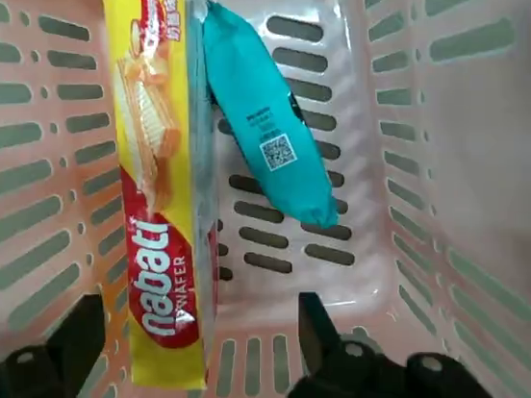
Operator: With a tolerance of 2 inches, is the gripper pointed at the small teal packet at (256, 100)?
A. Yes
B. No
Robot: B
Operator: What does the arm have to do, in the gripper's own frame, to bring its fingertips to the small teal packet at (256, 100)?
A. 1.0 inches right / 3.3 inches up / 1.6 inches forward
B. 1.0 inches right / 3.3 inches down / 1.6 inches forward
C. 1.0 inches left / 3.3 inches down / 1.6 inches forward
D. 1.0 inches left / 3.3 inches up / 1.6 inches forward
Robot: A
